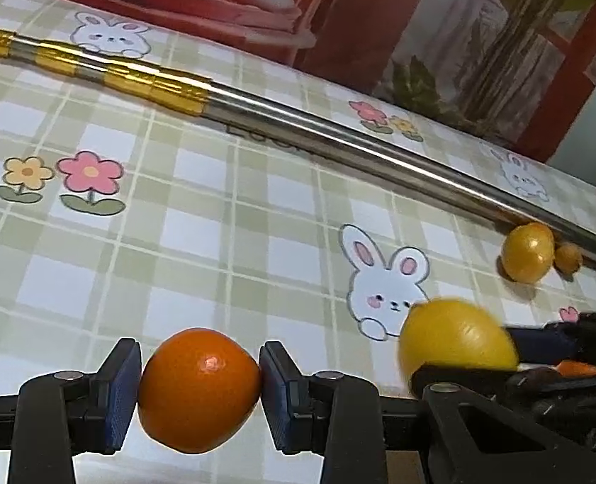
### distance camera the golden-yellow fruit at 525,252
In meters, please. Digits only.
0.390

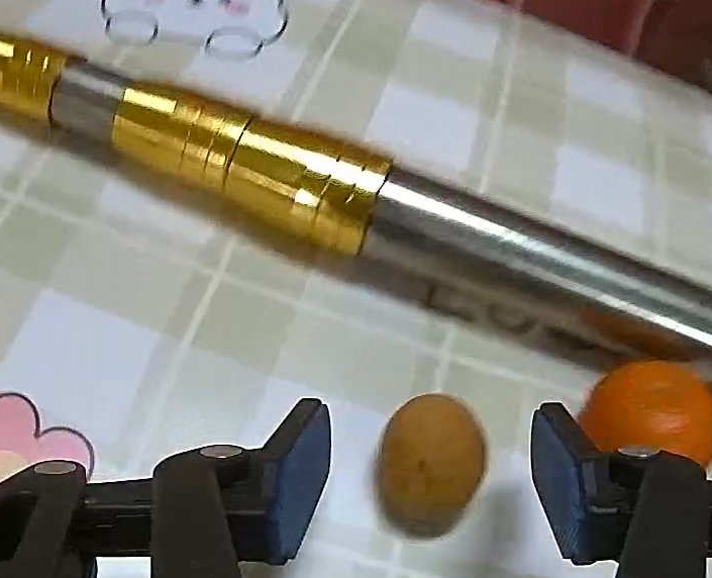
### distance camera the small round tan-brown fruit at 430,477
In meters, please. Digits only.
0.162

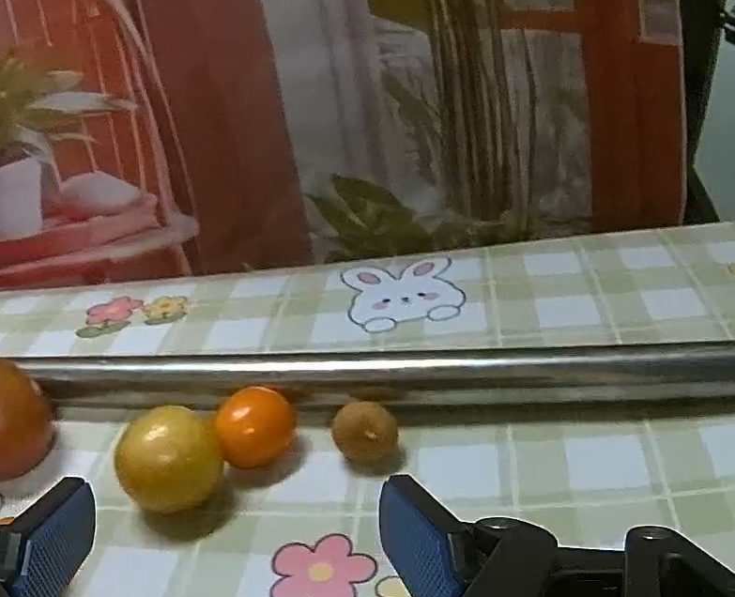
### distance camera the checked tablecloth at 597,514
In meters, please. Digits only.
0.258

